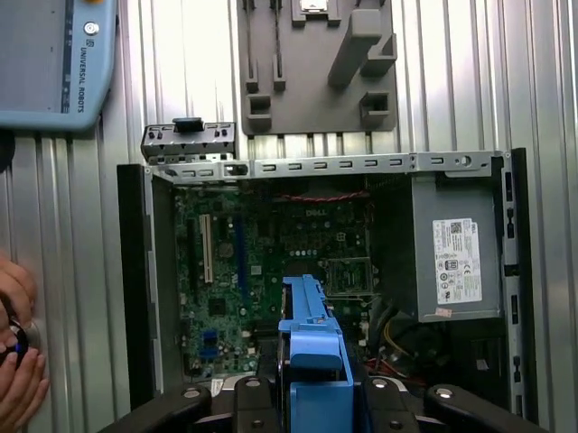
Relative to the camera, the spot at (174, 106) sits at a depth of 47.5cm.
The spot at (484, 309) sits 32.9cm from the camera.
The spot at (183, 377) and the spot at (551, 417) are 51.2cm apart.
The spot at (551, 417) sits 49.8cm from the camera.
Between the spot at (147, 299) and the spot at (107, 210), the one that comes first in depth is the spot at (147, 299).
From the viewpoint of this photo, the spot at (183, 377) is 45.2cm away.
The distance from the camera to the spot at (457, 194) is 32.8cm.
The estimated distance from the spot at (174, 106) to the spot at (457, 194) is 36.5cm.
